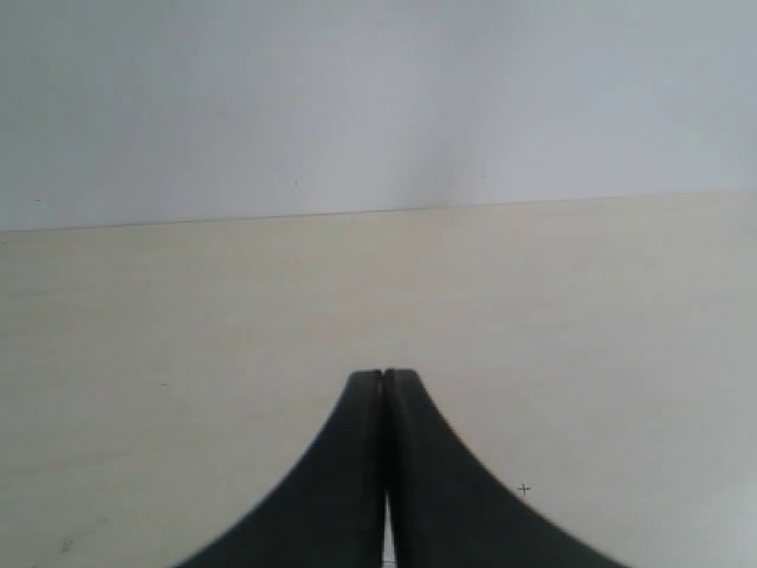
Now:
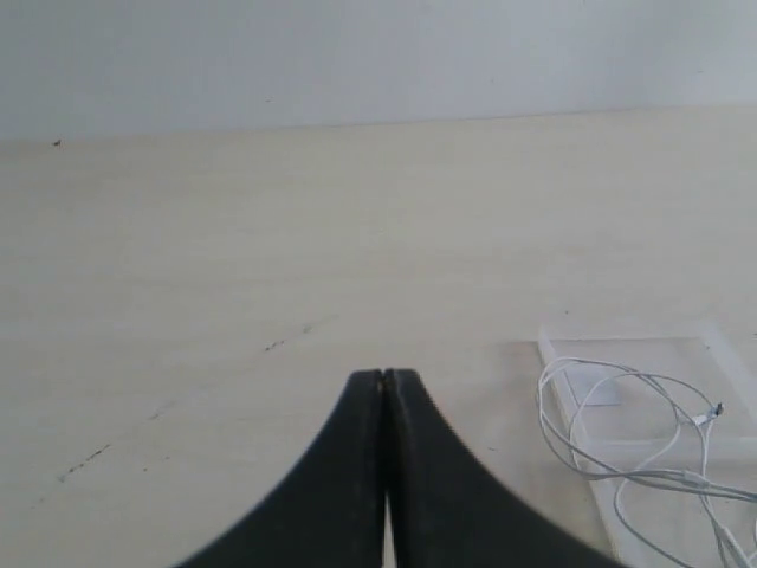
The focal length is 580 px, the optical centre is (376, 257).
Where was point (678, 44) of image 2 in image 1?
[465, 157]
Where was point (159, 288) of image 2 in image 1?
out of view
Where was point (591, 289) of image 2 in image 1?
hidden
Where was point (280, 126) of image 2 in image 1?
[54, 227]
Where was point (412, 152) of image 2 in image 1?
[210, 264]
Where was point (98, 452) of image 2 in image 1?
out of view
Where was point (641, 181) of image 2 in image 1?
[432, 302]
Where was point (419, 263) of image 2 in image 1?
[209, 428]
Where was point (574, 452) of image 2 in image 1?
out of view
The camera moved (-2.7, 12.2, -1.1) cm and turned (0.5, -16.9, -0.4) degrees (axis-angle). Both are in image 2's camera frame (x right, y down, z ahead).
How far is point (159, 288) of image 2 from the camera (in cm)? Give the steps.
Same point in image 1: out of view, so can't triangulate
Depth by eye ≈ 42.9 cm
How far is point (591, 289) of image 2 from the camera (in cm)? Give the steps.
Same point in image 1: hidden, so can't triangulate
Depth by eye ≈ 42.3 cm
